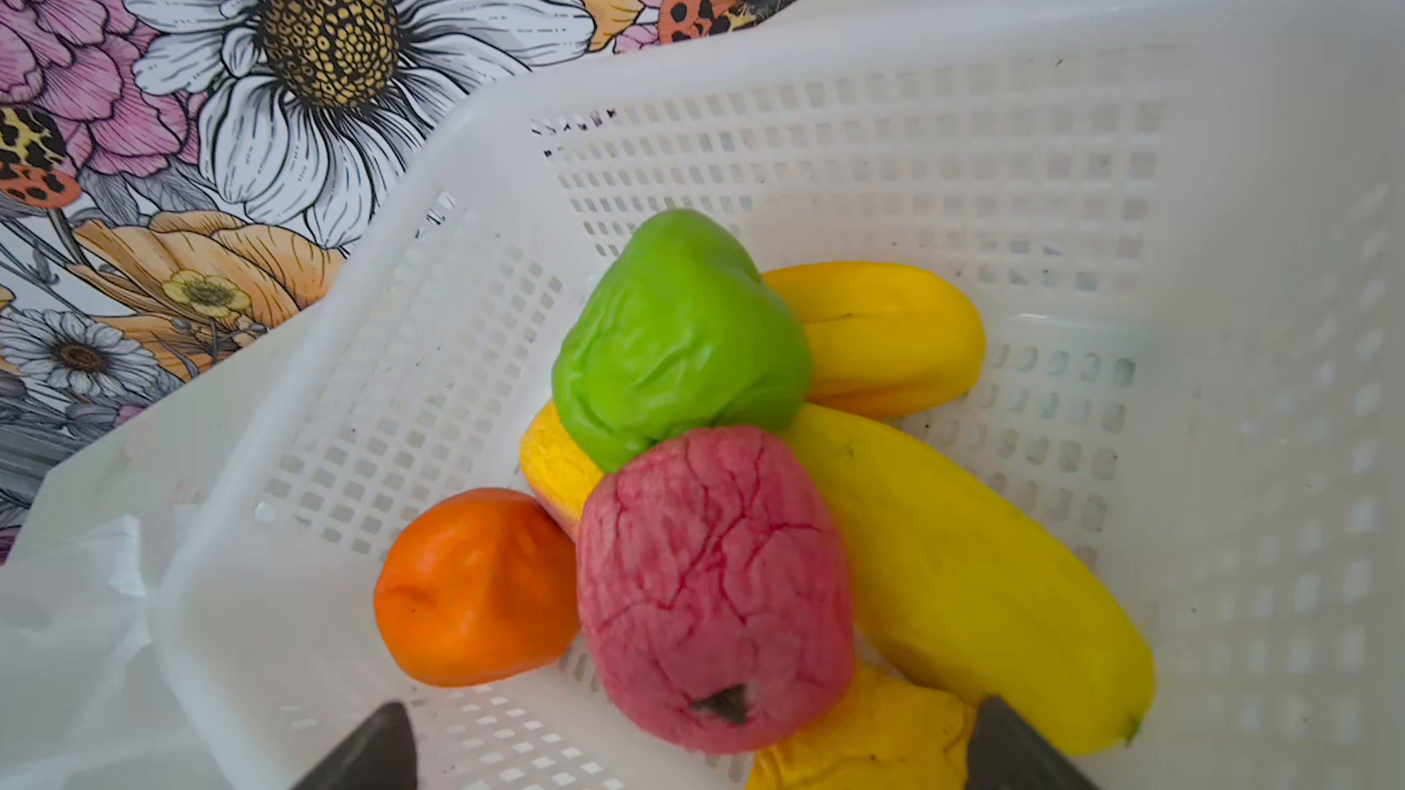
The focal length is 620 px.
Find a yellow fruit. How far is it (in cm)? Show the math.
Position in the image: (985, 611)
Opposite edges: (896, 666), (1016, 508)
Apparent size = √((1016 − 896)² + (666 − 508)²) = 198 px
True size ≈ 5.0 cm
Distance from the camera = focal length × true size / apparent size = 620 × 5.0 / 198 = 15.7 cm
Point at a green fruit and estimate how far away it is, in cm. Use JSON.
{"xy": [685, 351], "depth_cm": 16.0}
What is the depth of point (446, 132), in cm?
30.5
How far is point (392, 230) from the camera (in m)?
0.294
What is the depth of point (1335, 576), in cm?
10.6
